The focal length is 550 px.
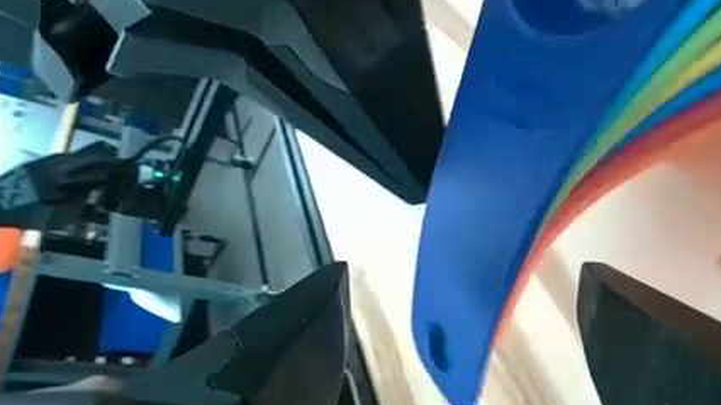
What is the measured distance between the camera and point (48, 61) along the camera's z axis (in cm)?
14.1

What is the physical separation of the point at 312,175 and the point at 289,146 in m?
0.056

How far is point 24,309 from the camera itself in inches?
88.19

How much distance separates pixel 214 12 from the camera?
0.109 m

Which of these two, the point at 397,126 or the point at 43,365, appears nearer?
the point at 397,126

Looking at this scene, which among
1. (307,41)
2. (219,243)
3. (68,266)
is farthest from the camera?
(219,243)

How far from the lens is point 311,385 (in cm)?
8.1

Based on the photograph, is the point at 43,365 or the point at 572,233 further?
the point at 43,365

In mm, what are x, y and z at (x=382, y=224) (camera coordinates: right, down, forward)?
(11, 11, 267)

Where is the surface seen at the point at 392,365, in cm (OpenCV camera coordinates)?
(1.4, 7.0, 23.7)

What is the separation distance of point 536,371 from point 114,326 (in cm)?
267.4

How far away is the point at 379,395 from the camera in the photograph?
0.241 metres

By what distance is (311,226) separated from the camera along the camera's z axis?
337mm

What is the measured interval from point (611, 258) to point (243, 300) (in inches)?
100.54

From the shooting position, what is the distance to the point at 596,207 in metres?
0.163

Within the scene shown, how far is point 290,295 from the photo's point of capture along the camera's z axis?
0.297ft

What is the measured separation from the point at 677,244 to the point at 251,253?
2.769 meters

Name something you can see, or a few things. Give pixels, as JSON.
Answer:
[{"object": "stacked handles", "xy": [545, 155]}]
